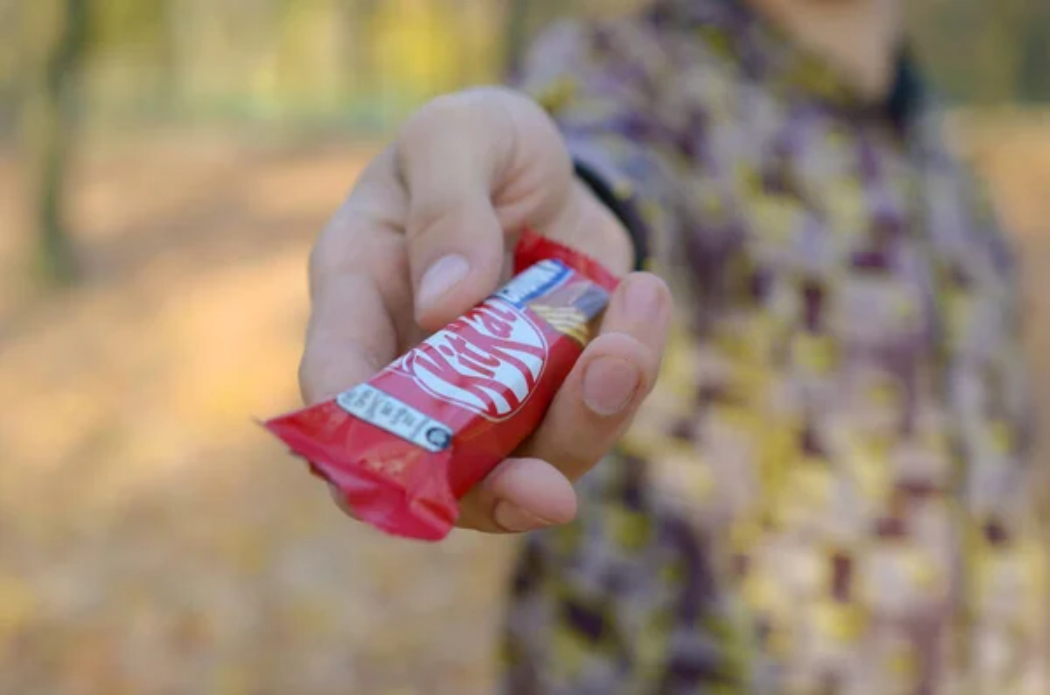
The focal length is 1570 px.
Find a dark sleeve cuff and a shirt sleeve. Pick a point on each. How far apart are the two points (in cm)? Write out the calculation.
Dark sleeve cuff: at (618, 209), depth ≈ 49.8 cm
Shirt sleeve: at (613, 121), depth ≈ 55.2 cm
Gap across the image ≈ 3.5 cm
Depth gap = 55.2 − 49.8 = 5.4 cm
Total distance = √(gap across the image² + depth gap²) = √(3.5² + 5.4²) = 6.4 cm
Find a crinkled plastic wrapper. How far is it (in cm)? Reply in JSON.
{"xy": [455, 396], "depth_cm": 40.3}
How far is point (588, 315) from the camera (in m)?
0.446
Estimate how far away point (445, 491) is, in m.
0.381
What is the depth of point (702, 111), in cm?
58.2
